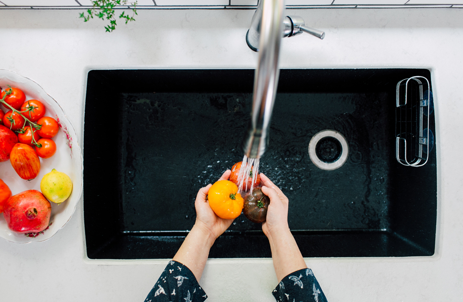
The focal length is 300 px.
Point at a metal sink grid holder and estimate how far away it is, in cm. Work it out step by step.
Pixel: (413, 121)
Edges: (412, 166), (413, 77)
Size in the image = sqrt((413 - 412)**2 + (166 - 77)**2) = 89 px
Actual size ~ 20.8 cm
Distance from the camera = focal length * actual size / size in the image = 300 * 20.8 / 89 = 70.1 cm
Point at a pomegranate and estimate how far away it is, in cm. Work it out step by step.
Pixel: (28, 212)
Edges: (3, 215), (51, 208)
Size in the image = sqrt((51 - 3)**2 + (215 - 208)**2) = 49 px
Actual size ~ 9.5 cm
Distance from the camera = focal length * actual size / size in the image = 300 * 9.5 / 49 = 58.2 cm
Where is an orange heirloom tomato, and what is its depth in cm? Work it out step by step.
Pixel: (225, 199)
Edges: (216, 182), (234, 217)
Size in the image = sqrt((234 - 216)**2 + (217 - 182)**2) = 39 px
Actual size ~ 8.3 cm
Distance from the camera = focal length * actual size / size in the image = 300 * 8.3 / 39 = 63.8 cm
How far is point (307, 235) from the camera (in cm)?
79.1
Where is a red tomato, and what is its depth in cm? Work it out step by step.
Pixel: (25, 161)
Edges: (16, 144), (34, 178)
Size in the image = sqrt((34 - 16)**2 + (178 - 144)**2) = 38 px
Actual size ~ 7.7 cm
Distance from the camera = focal length * actual size / size in the image = 300 * 7.7 / 38 = 60.8 cm
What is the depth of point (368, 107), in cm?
78.2
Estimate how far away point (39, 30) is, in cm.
64.7
